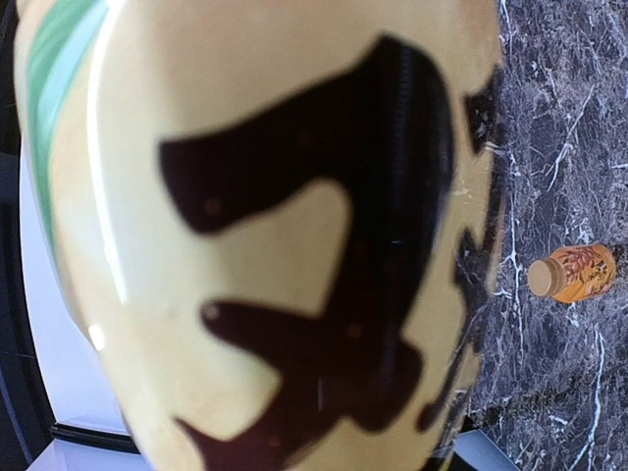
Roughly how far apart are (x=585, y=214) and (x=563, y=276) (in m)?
0.13

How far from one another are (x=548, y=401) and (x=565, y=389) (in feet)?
0.15

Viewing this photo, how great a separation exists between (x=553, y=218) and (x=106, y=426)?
3.007ft

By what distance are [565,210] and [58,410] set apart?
40.54 inches

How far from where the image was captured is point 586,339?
0.32m

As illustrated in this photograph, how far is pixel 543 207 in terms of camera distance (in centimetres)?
40.9

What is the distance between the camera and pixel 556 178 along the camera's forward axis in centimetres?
37.6

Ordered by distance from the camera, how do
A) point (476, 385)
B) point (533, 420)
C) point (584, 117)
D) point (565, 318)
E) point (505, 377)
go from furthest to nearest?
point (476, 385) → point (505, 377) → point (533, 420) → point (565, 318) → point (584, 117)

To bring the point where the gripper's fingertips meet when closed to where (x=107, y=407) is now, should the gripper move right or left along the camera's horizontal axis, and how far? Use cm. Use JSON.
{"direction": "left", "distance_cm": 42.0}

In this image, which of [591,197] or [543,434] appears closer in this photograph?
[591,197]

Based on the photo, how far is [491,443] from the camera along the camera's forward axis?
1.781ft

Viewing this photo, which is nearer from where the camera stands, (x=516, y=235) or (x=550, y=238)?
(x=550, y=238)

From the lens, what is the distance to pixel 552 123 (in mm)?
370

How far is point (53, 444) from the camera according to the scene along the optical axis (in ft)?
1.65

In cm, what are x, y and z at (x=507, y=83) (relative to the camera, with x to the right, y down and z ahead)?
(34.1, -25.8, 45.8)

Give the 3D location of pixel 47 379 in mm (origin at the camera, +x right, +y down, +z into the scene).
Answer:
(-565, 312, 540)

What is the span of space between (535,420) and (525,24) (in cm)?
62.2

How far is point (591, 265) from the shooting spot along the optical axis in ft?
0.88

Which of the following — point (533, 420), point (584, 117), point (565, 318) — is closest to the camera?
point (584, 117)

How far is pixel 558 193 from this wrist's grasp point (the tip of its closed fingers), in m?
0.46

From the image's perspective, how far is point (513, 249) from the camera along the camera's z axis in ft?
1.59

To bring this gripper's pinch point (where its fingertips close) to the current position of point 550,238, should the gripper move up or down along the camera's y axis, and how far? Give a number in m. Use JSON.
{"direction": "up", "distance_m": 0.051}

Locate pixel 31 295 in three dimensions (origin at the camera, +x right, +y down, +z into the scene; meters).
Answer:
(-0.558, 0.121, 0.521)

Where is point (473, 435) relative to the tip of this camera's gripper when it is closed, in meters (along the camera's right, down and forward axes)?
(0.363, 0.378, 0.490)

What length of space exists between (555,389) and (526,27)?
54.6 centimetres

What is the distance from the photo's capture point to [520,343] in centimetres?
45.4

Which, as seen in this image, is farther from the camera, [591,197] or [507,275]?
[507,275]
